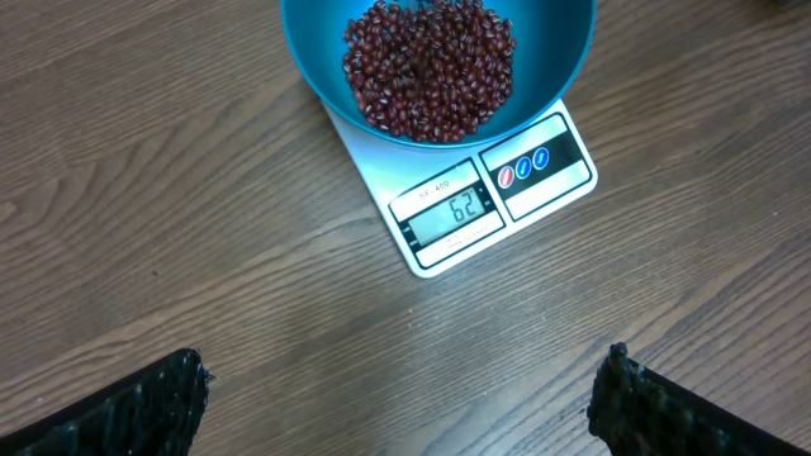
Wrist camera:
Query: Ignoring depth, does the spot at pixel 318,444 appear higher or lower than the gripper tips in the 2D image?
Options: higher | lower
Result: lower
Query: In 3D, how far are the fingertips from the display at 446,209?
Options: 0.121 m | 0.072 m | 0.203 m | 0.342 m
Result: 0.203 m
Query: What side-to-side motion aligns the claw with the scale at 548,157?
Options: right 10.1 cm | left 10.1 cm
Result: right 10.1 cm
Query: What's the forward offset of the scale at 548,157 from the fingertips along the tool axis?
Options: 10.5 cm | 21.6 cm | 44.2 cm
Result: 21.6 cm
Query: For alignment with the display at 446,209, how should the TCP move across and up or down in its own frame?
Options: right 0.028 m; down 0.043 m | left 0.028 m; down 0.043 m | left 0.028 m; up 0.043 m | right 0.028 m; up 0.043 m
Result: right 0.028 m; down 0.043 m
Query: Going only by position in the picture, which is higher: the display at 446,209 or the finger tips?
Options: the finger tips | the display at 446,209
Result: the display at 446,209
